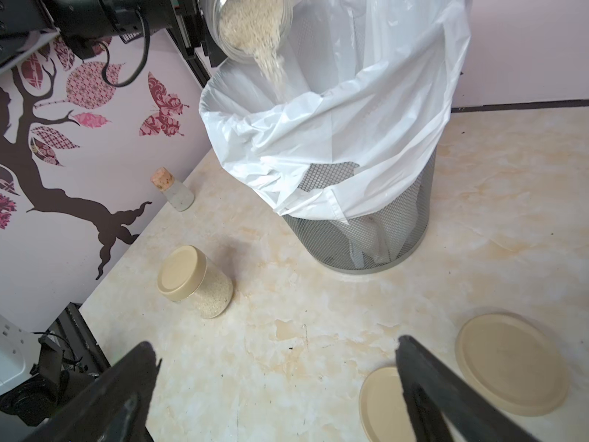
If a level laser beam moves downward across the image from its top, which of the jar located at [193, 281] or the round beige lid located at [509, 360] does it cross first?
Answer: the jar
Stretching a string straight from the camera to each, which of the round beige lid or the jar needs more string?
Answer: the jar
If the round beige lid were pushed a little toward the left edge of the frame, would it get farther from the centre?
Answer: no
Starting your eye at the jar in the image and moving it to the round beige lid, does your gaze move left or right?
Answer: right
If the image were cropped to keep only x < width / 2, would the jar be cut out?
Answer: no
If the arm drove the camera straight at either of the round beige lid or the jar at the same speed, which would leave more time to stop before impact?
Answer: the jar
